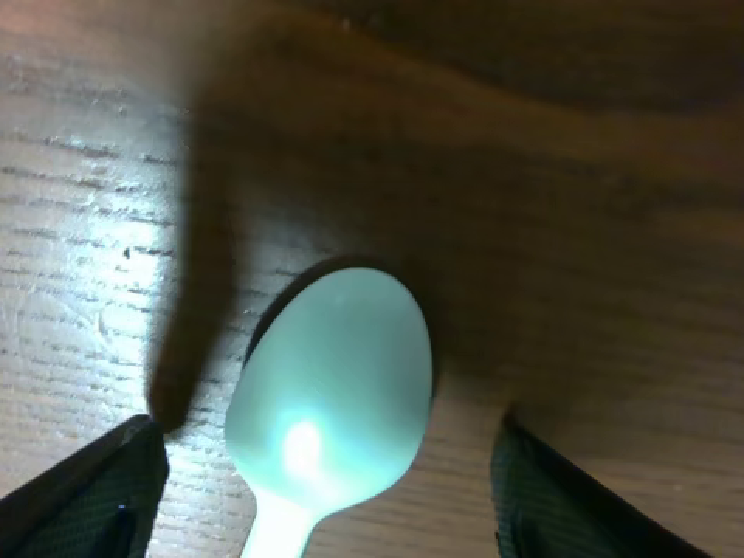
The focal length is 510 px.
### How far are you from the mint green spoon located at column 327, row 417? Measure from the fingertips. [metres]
0.017 m

